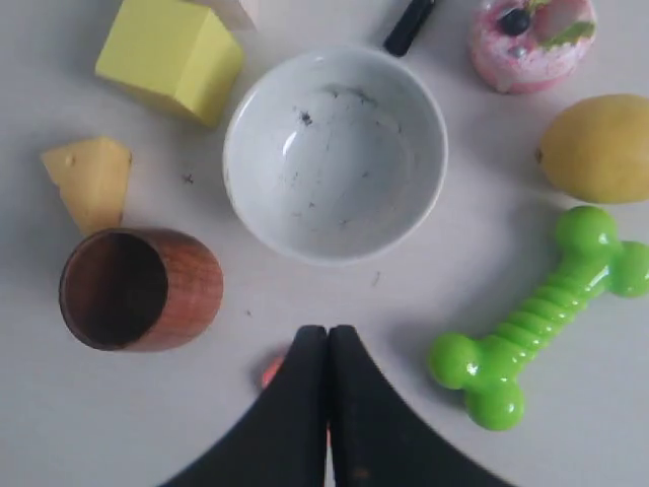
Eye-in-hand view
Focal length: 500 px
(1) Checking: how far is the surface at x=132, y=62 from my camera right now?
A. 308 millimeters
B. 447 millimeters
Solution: A
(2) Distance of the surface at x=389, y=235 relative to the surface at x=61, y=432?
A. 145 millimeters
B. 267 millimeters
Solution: B
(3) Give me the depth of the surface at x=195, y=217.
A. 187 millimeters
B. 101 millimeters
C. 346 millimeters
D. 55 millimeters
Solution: C
